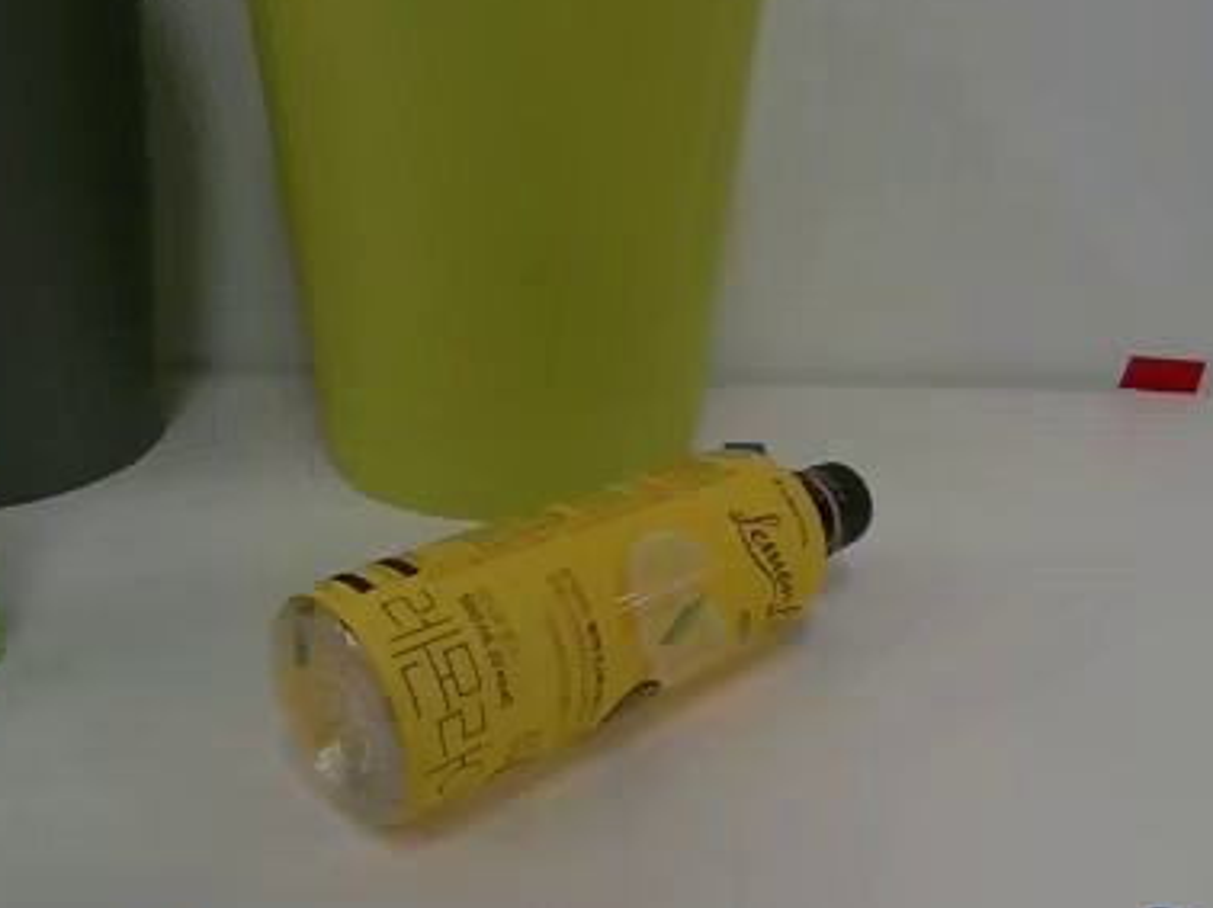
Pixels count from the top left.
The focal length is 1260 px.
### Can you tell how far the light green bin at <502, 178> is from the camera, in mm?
That's 417 mm.

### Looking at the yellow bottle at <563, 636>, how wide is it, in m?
Just about 0.059 m.

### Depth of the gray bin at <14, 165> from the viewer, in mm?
429 mm or so.

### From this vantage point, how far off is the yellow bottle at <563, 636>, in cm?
Its depth is about 32.2 cm.

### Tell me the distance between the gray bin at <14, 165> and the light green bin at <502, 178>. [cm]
That's roughly 17.1 cm.

